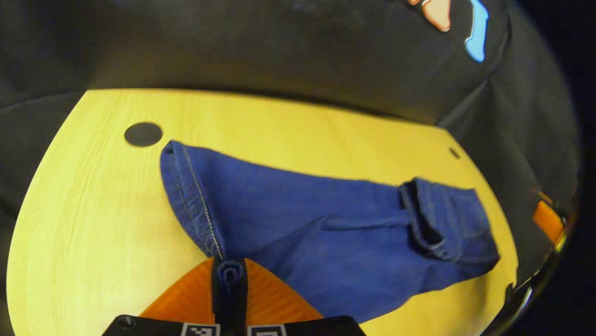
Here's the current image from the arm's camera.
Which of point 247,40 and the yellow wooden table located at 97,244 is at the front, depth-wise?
the yellow wooden table located at 97,244

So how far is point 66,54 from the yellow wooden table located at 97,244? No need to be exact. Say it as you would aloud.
three hundred twelve millimetres

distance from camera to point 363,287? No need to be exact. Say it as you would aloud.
one hundred ninety-six millimetres

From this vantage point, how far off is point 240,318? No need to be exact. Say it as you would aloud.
seventy-four millimetres

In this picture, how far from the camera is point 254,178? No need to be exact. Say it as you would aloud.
two hundred fifty millimetres

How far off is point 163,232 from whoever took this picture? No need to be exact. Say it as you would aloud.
one hundred eighty millimetres

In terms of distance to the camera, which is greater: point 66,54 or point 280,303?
point 66,54

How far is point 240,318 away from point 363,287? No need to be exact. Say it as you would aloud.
one hundred sixty-four millimetres

